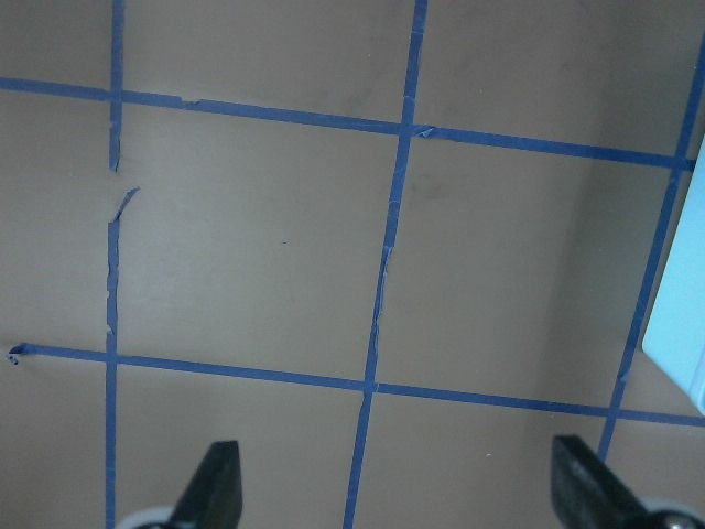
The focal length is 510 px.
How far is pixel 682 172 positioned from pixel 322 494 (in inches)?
17.83

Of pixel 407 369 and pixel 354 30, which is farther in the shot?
pixel 407 369

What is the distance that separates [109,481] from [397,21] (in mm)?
516

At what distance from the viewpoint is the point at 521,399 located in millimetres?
490

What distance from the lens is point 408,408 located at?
493 mm

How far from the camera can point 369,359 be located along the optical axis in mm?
481

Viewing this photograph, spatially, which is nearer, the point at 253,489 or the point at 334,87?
the point at 334,87

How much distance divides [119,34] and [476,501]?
0.543 metres

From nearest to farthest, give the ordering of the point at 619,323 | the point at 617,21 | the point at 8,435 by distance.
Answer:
the point at 617,21, the point at 619,323, the point at 8,435

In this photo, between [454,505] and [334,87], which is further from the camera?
[454,505]

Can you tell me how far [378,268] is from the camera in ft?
1.511

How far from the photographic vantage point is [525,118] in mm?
429

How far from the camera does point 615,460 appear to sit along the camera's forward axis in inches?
19.89

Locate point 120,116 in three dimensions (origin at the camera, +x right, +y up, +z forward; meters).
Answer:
(-0.202, 0.122, 0.430)

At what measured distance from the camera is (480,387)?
0.487 meters

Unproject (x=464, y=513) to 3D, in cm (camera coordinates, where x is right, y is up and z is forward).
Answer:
(10.8, -25.8, 52.1)

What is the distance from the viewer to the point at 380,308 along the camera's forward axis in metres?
0.469

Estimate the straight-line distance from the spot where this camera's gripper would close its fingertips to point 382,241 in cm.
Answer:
30.5

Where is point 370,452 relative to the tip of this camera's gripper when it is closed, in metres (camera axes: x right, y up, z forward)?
(0.001, -0.130, 0.345)

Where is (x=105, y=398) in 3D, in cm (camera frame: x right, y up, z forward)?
(-24.6, -13.3, 49.3)

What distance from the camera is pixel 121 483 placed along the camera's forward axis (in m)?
0.517

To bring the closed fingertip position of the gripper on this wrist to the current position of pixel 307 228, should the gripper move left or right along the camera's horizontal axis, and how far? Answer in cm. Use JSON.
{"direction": "left", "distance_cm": 5.6}

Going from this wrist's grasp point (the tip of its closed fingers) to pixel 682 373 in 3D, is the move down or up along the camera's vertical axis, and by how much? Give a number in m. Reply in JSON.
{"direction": "down", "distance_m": 0.031}

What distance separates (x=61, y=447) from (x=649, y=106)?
633 mm

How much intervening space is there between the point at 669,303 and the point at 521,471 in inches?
8.44

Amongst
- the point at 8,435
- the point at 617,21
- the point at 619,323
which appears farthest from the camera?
the point at 8,435

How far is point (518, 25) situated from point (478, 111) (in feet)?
0.240
